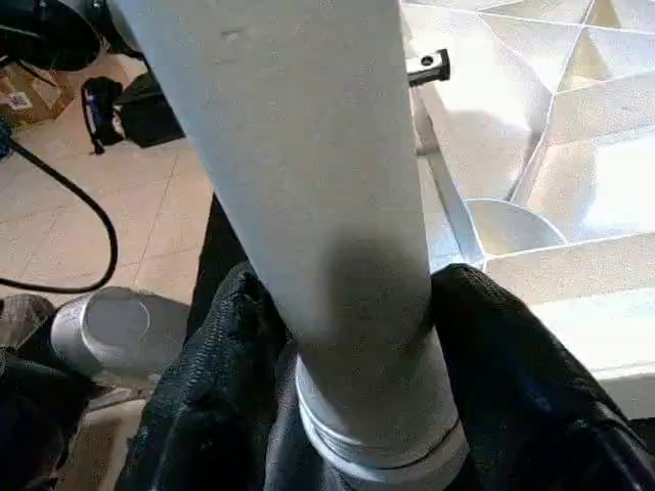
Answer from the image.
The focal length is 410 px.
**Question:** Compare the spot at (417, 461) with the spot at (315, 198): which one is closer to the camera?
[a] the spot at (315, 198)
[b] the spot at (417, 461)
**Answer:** [a] the spot at (315, 198)

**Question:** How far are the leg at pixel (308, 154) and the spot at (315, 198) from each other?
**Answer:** 0.3 inches

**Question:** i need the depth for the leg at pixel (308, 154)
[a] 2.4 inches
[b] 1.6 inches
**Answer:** [a] 2.4 inches

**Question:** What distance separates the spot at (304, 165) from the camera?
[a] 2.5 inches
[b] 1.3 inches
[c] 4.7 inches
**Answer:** [a] 2.5 inches

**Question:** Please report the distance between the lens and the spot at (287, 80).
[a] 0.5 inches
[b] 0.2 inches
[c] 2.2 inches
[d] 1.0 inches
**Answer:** [c] 2.2 inches

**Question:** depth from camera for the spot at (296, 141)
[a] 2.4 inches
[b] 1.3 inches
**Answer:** [a] 2.4 inches

